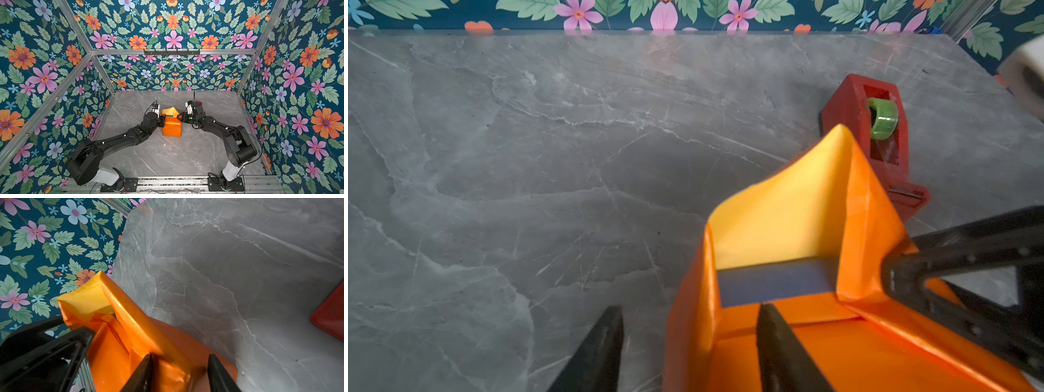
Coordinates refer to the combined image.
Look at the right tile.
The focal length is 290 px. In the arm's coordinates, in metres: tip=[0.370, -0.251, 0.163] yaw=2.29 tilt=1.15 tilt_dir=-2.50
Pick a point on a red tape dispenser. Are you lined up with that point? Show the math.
Red tape dispenser: at (875, 134)
Where the gripper would land if it went straight down: (655, 372)
Offset right in the picture ≈ 0.203 m
Offset up in the picture ≈ 0.179 m
Picture right, in the arm's axes = (cos(yaw), sin(yaw)) = (cos(2.29), sin(2.29)) = (-0.659, 0.752)
Picture up, in the arm's axes = (-sin(yaw), cos(yaw)) = (-0.752, -0.659)
Move = offset right * picture right + offset up * picture up = 0.203 * (-0.659, 0.752) + 0.179 * (-0.752, -0.659) = (-0.268, 0.035) m
Target = tip + move = (0.370, -0.251) + (-0.268, 0.035) = (0.102, -0.216) m
Distance to move = sqrt((-0.268)^2 + 0.035^2) = 0.270 m
Lined up (within 0.02 m)? 0.270 >= 0.02, so no
